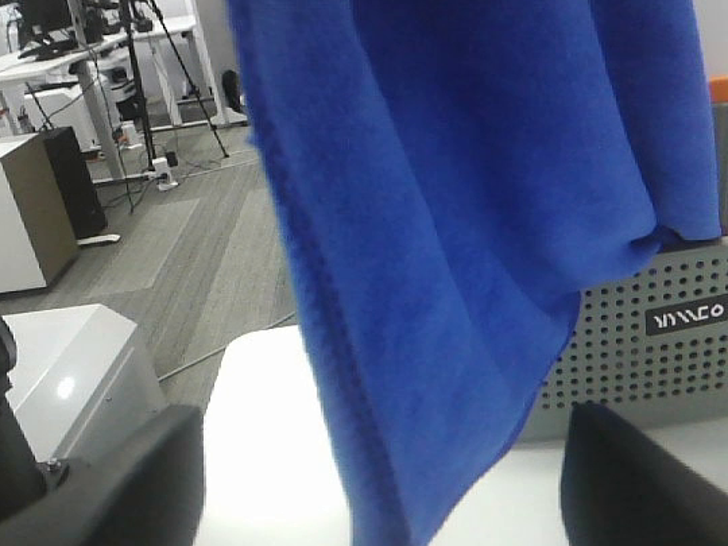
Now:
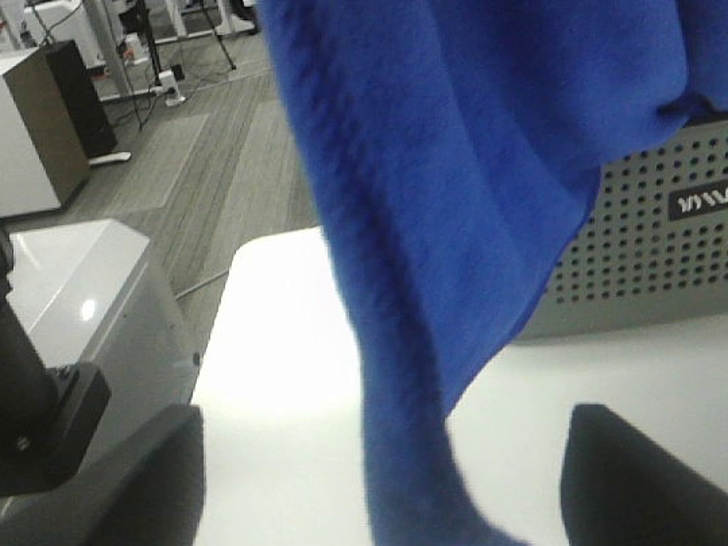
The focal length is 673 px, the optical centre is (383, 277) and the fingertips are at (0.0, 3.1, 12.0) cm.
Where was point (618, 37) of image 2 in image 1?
[591, 201]
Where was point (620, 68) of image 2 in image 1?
[594, 221]
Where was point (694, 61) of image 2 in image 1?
[661, 207]
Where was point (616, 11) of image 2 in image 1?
[589, 184]
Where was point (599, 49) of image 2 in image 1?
[574, 210]
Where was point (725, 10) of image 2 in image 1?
[686, 174]
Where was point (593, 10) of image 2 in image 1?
[568, 184]
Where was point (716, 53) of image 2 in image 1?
[680, 201]
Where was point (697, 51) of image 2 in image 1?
[663, 201]
